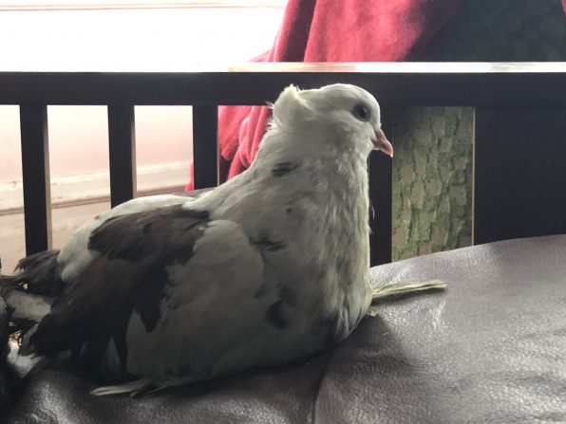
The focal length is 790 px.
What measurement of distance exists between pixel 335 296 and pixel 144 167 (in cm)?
124

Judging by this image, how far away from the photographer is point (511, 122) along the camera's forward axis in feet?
2.48

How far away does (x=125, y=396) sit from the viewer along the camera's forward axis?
50 centimetres

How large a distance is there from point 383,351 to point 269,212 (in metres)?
0.14

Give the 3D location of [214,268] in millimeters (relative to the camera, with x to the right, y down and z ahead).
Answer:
(-42, 35, 483)

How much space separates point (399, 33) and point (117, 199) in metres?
0.43

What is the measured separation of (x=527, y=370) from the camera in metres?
0.52

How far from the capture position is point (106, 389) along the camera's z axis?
19.9 inches

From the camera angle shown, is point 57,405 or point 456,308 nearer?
point 57,405

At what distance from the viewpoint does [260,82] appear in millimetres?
721

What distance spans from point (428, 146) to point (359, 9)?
0.74ft

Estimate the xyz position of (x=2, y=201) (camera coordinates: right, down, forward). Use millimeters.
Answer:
(-570, -21, 1593)

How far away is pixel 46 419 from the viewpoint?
1.60 feet

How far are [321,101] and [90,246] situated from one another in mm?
184

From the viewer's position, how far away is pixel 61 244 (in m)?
1.69

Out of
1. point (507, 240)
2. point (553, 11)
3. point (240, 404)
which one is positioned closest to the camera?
point (240, 404)

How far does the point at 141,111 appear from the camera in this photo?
168 cm

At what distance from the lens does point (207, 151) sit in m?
0.76

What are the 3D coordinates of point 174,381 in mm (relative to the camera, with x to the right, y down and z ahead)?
(-69, 108, 498)

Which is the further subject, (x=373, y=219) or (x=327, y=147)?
(x=373, y=219)

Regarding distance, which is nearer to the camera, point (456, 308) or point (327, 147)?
point (327, 147)

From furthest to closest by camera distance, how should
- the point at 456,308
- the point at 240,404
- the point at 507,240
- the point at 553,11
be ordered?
1. the point at 553,11
2. the point at 507,240
3. the point at 456,308
4. the point at 240,404

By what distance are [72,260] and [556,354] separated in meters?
0.34
